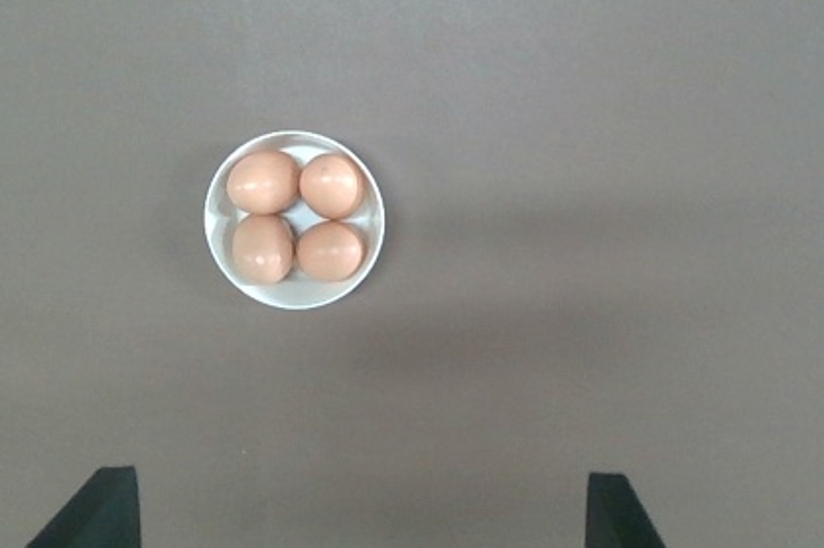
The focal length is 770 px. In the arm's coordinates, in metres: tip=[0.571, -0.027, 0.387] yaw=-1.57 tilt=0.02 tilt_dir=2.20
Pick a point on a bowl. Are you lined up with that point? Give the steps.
Bowl: pixel (300, 292)
Where the gripper would land: (408, 226)
Gap right in the image ≈ -0.073 m
Gap up in the image ≈ -0.040 m
Image right, in the arm's axes = (cos(yaw), sin(yaw)) = (cos(-1.57), sin(-1.57)) = (0.001, -1.000)
Image up, in the arm's axes = (-sin(yaw), cos(yaw)) = (1.000, 0.001)
Move = gap right · image right + gap up · image up = -0.073 · (0.001, -1.000) + (-0.040) · (1.000, 0.001) = (-0.040, 0.073) m
Target = tip + move = (0.571, -0.027) + (-0.040, 0.073) = (0.531, 0.046) m
Distance to move = √((-0.040)² + 0.073²) = 0.083 m
Lined up (within 0.02 m)? 0.083 ≥ 0.02, so no
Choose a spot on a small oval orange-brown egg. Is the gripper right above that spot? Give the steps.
Small oval orange-brown egg: pixel (330, 249)
Where the gripper would land: (408, 226)
Gap right in the image ≈ -0.051 m
Gap up in the image ≈ -0.008 m
Image right, in the arm's axes = (cos(yaw), sin(yaw)) = (cos(-1.57), sin(-1.57)) = (0.001, -1.000)
Image up, in the arm's axes = (-sin(yaw), cos(yaw)) = (1.000, 0.001)
Move = gap right · image right + gap up · image up = -0.051 · (0.001, -1.000) + (-0.008) · (1.000, 0.001) = (-0.008, 0.051) m
Target = tip + move = (0.571, -0.027) + (-0.008, 0.051) = (0.563, 0.024) m
Distance to move = √((-0.008)² + 0.051²) = 0.052 m
Lined up (within 0.02 m)? 0.052 ≥ 0.02, so no
